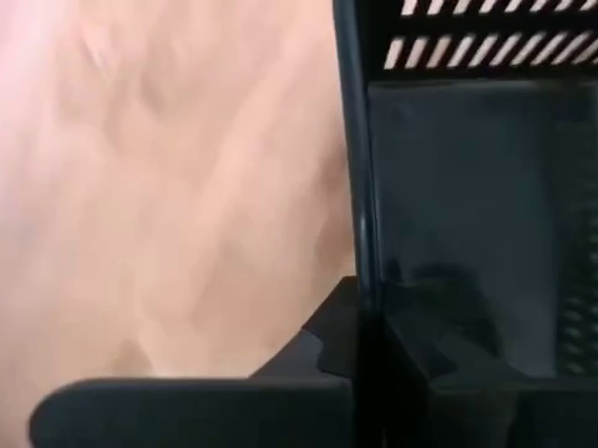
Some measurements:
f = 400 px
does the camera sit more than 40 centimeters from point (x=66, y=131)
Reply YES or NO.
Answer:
NO
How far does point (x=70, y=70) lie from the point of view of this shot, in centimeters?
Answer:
16.0
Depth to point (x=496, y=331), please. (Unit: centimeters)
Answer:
15.7
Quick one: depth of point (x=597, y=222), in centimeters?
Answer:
15.6
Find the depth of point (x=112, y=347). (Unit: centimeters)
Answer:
15.8
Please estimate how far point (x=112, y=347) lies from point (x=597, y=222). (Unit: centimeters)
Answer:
19.9
